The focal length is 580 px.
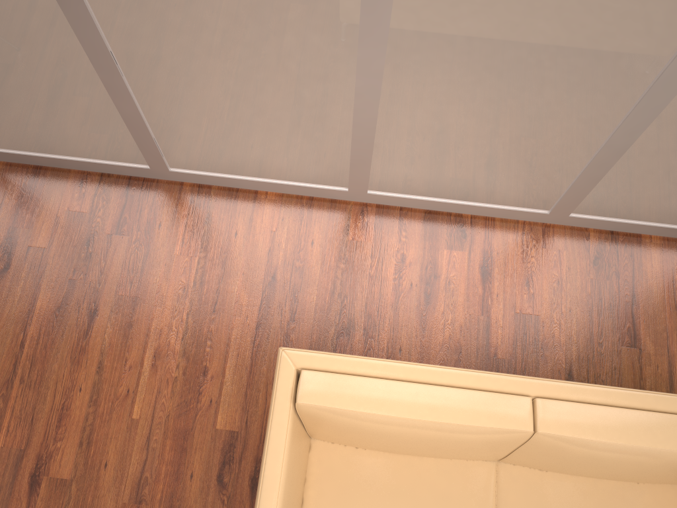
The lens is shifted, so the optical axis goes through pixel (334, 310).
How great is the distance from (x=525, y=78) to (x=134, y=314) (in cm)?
204

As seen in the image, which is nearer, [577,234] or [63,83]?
[63,83]

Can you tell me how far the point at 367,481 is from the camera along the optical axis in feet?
7.48

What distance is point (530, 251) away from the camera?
3014 millimetres

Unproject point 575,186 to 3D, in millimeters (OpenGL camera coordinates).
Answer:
(1102, 568, -2664)

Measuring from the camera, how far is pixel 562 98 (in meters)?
2.12

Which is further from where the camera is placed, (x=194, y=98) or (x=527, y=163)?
(x=527, y=163)

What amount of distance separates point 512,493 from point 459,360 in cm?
74

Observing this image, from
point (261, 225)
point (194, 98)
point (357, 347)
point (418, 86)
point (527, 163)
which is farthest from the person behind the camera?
point (261, 225)

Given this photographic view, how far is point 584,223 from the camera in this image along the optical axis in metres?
2.99

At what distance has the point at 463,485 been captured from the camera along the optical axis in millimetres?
2286

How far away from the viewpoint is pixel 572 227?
3056 millimetres

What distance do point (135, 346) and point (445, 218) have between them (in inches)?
66.8

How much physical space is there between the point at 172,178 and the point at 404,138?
129 cm

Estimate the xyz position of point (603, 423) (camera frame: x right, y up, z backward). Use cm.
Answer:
(90, -37, -194)

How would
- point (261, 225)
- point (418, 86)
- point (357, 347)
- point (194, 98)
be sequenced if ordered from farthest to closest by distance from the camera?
point (261, 225) → point (357, 347) → point (194, 98) → point (418, 86)

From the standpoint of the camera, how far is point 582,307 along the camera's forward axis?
2929mm

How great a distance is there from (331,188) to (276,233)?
1.21 ft

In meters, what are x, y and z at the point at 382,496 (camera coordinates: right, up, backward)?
(0.19, -0.72, -2.26)

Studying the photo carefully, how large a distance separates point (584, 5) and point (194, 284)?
2.04 metres

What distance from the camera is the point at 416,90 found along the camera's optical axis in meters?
2.18

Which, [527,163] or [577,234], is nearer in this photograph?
[527,163]

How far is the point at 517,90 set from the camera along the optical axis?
2116 millimetres
